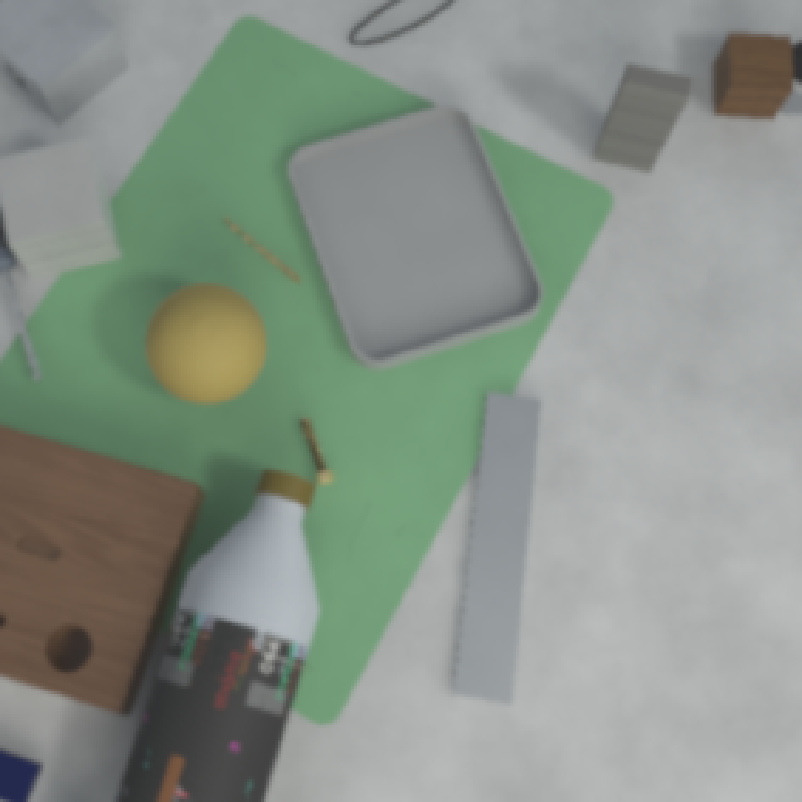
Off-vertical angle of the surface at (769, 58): 90 deg
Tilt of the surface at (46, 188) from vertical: 90 deg
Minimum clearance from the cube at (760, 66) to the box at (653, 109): 5 centimeters
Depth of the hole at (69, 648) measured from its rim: 2 centimeters
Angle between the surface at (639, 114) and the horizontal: 90 deg
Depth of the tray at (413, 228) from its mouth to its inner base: 1 centimeter
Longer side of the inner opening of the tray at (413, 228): 14 centimeters
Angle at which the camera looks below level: 74 deg
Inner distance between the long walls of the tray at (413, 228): 11 centimeters
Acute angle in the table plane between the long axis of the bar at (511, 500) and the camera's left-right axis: 82 deg
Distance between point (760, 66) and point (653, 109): 10 centimeters
